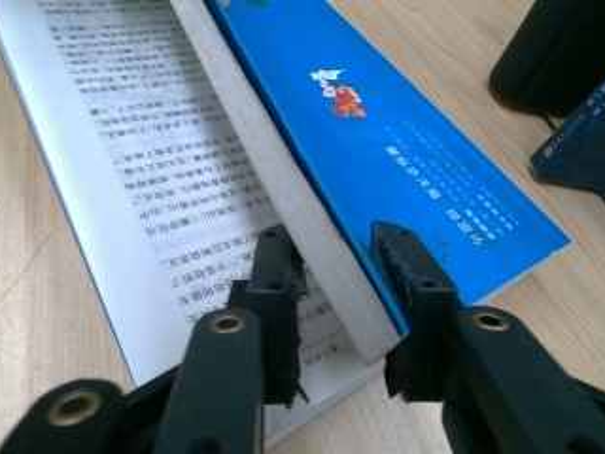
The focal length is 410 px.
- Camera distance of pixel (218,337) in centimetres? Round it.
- Depth: 7 centimeters.
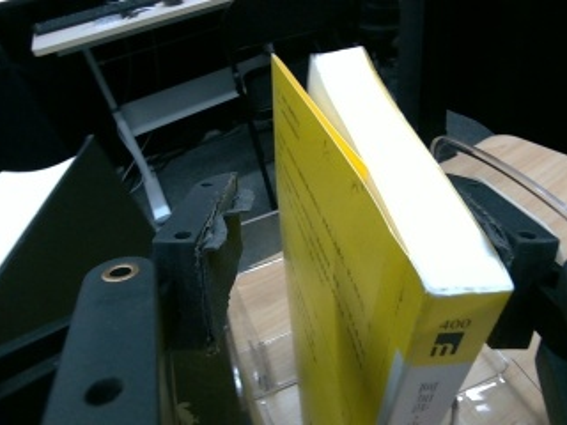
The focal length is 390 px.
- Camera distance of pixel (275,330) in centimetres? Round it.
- Depth: 32 centimeters.
